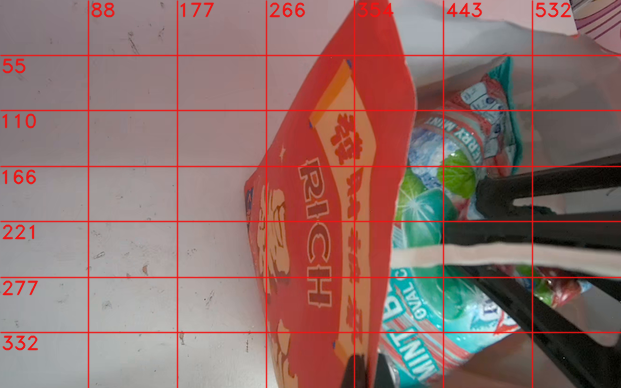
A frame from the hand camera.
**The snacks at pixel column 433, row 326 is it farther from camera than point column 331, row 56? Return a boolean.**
True

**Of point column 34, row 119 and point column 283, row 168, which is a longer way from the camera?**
Point column 34, row 119

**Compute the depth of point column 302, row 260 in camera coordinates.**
13.8cm

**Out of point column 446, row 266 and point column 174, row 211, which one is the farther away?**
Point column 174, row 211

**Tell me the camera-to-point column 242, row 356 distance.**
30.4cm

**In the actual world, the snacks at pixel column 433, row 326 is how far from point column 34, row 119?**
34.3cm

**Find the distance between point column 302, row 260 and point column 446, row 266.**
6.4cm

